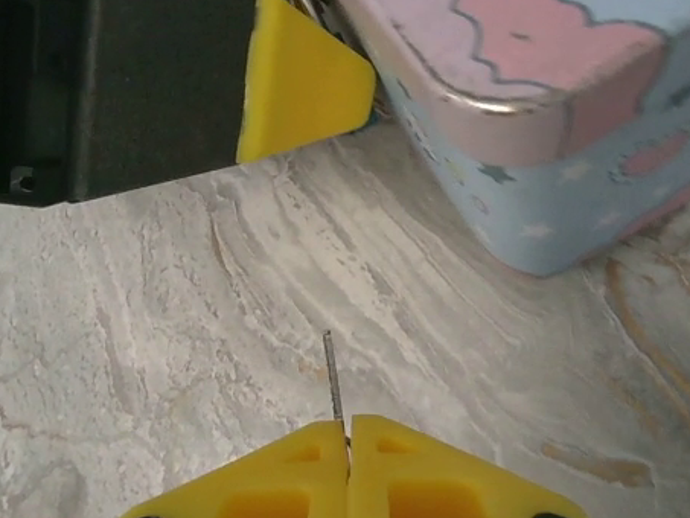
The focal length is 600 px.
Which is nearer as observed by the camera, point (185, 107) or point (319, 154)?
point (185, 107)

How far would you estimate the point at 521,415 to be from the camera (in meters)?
0.15

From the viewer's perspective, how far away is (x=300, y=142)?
0.432 feet

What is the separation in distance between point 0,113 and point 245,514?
3.56 inches

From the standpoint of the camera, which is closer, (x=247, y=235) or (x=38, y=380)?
(x=247, y=235)

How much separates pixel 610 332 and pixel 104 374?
173 mm

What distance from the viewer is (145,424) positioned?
0.21 metres

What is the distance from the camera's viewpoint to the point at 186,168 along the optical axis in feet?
0.40

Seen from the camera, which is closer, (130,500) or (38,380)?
(130,500)

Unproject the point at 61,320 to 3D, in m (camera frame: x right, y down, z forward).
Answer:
(-0.115, 0.025, 0.240)

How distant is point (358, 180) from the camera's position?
0.642ft

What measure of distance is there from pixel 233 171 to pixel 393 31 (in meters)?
0.14

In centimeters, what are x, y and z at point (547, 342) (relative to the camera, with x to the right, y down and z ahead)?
(5.2, 2.1, 15.6)

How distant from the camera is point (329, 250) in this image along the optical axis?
0.633 ft

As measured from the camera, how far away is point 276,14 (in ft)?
0.38

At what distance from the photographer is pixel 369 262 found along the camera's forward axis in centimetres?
18.5

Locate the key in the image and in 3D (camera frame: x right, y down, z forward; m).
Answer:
(332, 386), at (-0.004, 0.037, 0.175)

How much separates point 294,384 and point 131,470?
0.222 ft
